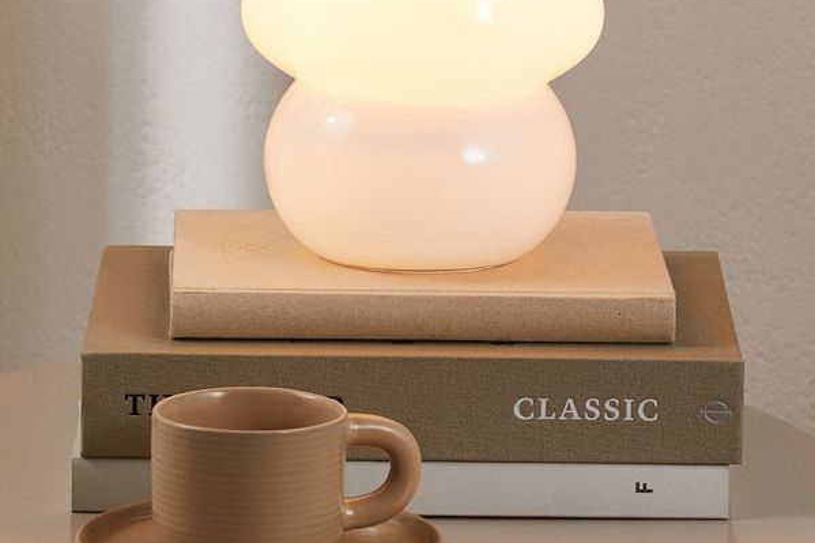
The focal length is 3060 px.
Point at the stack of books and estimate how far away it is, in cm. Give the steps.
Location: (437, 361)
Edge pixels: (86, 338), (739, 388)
Apparent span = √((739 - 86)² + (388 - 338)²) = 655 px
Physical span ≈ 28.8 cm
Depth = focal length · physical span / apparent span = 3060 · 28.8 / 655 = 134.5 cm
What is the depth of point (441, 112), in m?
1.375
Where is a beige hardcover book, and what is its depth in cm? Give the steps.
Location: (437, 377)
Edge pixels: (86, 359), (739, 395)
Apparent span = √((739 - 86)² + (395 - 359)²) = 654 px
Physical span ≈ 28.5 cm
Depth = focal length · physical span / apparent span = 3060 · 28.5 / 654 = 133.3 cm
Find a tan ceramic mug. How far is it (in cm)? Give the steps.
Location: (265, 474)
Edge pixels: (153, 479), (419, 467)
Apparent span = √((419 - 153)² + (479 - 467)²) = 266 px
Physical span ≈ 10.7 cm
Depth = focal length · physical span / apparent span = 3060 · 10.7 / 266 = 123.1 cm
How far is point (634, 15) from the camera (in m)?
1.750
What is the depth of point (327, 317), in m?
1.352
